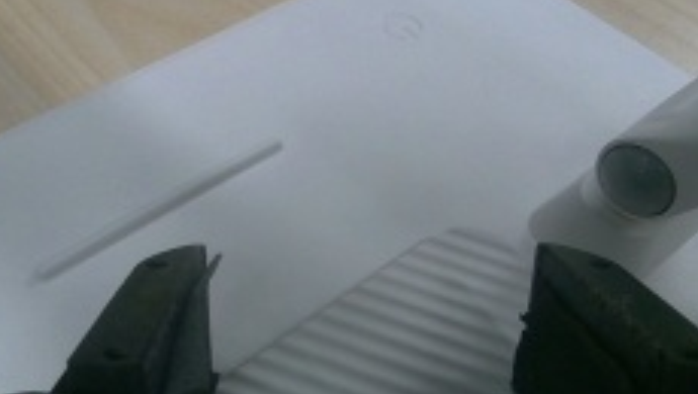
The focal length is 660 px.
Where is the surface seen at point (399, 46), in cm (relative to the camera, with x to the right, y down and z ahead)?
(1.2, -3.7, 16.9)

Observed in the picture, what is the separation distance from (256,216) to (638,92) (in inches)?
3.84

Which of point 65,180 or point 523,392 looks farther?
point 65,180

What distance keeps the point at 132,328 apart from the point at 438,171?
3.43 inches

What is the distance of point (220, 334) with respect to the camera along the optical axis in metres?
0.115

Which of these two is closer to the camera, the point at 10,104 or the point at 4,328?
the point at 4,328

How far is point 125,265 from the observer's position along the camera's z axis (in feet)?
0.404

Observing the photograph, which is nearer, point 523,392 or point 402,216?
point 523,392

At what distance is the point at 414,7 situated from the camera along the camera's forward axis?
0.588 ft

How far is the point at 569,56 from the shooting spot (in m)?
0.171

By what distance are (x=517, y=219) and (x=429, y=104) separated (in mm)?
36

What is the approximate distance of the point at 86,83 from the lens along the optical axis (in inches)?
6.60

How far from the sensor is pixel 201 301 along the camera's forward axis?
8.9 cm

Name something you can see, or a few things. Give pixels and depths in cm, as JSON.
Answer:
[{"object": "round hinge", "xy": [638, 174], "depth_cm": 11.5}]

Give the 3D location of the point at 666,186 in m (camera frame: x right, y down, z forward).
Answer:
(0.052, -0.002, 0.113)

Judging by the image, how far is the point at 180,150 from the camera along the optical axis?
14.3cm

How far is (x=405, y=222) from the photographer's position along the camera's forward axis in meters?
0.134

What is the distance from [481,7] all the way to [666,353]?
0.429 ft
